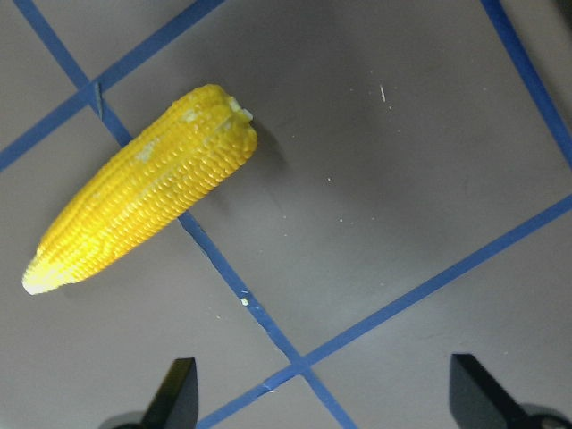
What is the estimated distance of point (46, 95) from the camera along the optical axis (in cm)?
26.9

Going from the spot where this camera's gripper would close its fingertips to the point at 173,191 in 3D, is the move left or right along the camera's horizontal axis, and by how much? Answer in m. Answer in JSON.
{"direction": "left", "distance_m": 0.079}

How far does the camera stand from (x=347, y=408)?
1.077ft

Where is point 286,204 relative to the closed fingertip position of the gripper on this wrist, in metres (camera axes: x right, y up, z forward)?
(-0.014, 0.066, 0.128)

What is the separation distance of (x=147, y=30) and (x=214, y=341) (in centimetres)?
22.0

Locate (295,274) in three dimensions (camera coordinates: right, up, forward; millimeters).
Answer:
(5, -43, 301)

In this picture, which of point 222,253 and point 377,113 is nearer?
point 377,113

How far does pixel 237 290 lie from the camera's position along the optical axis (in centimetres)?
30.3

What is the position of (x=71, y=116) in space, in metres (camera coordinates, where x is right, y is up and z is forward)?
(-0.143, 0.066, 0.273)

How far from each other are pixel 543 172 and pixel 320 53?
0.563 feet

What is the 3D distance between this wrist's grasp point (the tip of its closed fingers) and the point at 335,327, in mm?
155

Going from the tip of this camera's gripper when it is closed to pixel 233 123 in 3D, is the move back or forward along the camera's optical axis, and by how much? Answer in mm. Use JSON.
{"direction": "forward", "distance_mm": 71}

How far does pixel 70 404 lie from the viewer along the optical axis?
12.81 inches

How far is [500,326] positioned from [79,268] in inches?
11.79

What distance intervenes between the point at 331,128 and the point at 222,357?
0.189 meters

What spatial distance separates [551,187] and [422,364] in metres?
0.159

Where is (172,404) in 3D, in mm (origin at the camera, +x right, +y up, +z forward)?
(-33, -53, 116)

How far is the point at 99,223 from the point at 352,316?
0.186 metres

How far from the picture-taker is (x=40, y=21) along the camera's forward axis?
25.8 centimetres

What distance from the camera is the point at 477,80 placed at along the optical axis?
26.8 centimetres

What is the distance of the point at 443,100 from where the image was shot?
27.1 cm

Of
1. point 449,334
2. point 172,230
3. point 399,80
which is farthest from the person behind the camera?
point 449,334

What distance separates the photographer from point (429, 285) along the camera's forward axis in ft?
0.994

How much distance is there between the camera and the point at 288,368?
318 mm

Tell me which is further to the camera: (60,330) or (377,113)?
(60,330)

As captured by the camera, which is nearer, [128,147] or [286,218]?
[128,147]

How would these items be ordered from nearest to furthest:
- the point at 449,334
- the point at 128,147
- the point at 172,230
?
the point at 128,147
the point at 172,230
the point at 449,334
